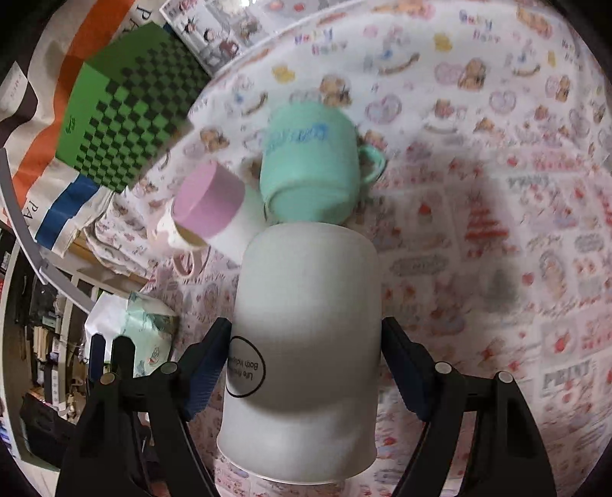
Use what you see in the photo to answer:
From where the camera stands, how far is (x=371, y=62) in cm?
13.3

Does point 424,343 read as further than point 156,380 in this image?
Yes

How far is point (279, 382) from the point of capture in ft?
0.249

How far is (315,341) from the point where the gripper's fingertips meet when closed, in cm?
4.8

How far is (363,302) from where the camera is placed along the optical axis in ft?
0.310

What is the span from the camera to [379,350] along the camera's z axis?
0.098m

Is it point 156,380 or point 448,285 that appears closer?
point 156,380

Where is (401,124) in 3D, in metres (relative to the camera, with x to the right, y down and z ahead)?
(0.094, -0.132, 0.191)

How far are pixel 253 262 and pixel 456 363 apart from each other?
146 millimetres

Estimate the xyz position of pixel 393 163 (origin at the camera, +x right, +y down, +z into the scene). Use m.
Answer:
(0.089, -0.096, 0.216)

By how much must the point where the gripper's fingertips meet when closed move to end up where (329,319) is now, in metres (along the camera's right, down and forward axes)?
(0.008, -0.013, -0.044)

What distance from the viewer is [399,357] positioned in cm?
8.5

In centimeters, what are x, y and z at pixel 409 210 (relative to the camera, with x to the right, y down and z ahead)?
(9.0, -4.1, 18.9)

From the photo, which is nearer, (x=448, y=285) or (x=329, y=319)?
(x=329, y=319)

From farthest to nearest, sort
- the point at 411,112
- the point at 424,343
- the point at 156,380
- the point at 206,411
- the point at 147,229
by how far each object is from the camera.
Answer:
1. the point at 147,229
2. the point at 206,411
3. the point at 411,112
4. the point at 424,343
5. the point at 156,380

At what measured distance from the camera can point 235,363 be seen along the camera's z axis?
87 mm

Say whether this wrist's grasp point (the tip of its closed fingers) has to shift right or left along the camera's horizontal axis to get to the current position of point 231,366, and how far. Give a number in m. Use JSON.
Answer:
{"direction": "left", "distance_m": 0.033}

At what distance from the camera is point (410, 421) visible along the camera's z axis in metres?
0.123

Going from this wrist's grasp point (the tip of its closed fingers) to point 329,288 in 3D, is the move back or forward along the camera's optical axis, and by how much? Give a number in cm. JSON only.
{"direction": "back", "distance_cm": 4.0}

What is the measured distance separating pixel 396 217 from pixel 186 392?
0.194 metres

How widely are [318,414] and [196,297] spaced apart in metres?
0.269

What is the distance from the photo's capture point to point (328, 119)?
17.3cm

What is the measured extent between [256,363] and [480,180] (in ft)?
0.727

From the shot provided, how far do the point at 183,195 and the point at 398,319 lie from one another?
20.3 cm

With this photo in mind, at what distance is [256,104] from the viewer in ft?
0.586

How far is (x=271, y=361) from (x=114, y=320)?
0.327 m

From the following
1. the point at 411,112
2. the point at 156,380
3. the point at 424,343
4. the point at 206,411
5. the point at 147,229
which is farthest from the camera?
the point at 147,229
